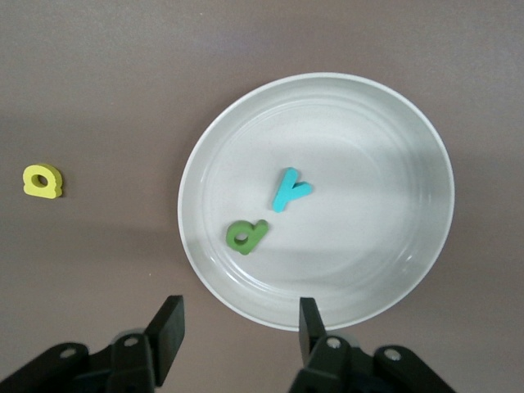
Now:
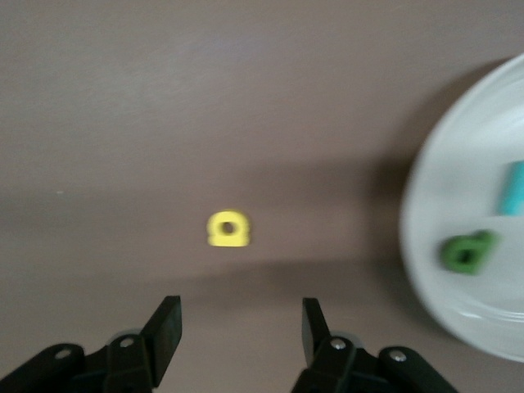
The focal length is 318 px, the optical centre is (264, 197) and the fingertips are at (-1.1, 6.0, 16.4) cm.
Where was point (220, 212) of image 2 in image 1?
[35, 165]
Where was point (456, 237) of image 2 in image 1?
[240, 222]
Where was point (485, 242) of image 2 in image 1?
[257, 229]
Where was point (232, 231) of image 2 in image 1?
[45, 184]
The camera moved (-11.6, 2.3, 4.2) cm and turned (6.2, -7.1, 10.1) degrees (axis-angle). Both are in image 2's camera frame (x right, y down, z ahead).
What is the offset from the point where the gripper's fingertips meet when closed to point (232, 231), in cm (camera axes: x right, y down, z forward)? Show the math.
Match in image 1: (45, 184)
Lens distortion: small
Corrected for the turn = (45, 184) rotated by (-6.2, 7.1, -10.1) degrees = (101, 251)
Disparity in x = 101 - 232 = -131 px
Pixels from centre = 101 - 264 = -163 px
Depth = (focal length * move right - pixels from centre * move ahead) / disparity = (318 * (-11.6) - (-163) * 4.2) / (-131) = (-3688.8 - (-684.6)) / (-131) = -3004.2 / (-131) = 22.9 cm
Right of the camera = (x - centre x) * depth / focal length = (232 - 264) * 22.9 / 318 = -2.3 cm
Down from the camera = (y - centre y) * depth / focal length = (231 - 197) * 22.9 / 318 = 2.4 cm
From the fingertips = (right, down, depth) - fingertips = (-2.3, 2.4, 22.9) - (-1.1, 6.0, 16.4) = (-1.2, -3.6, 6.5) cm
Between the fingers? no
